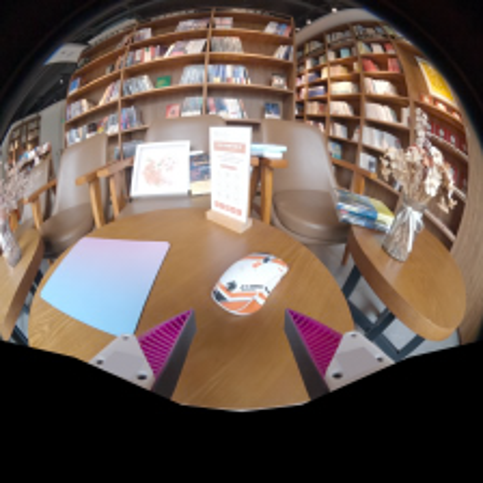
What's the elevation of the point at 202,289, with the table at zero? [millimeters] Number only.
0
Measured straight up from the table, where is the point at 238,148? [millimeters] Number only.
169
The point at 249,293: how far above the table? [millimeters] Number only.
30
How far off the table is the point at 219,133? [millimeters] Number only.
196
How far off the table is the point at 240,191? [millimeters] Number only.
83
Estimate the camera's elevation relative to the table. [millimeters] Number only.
213
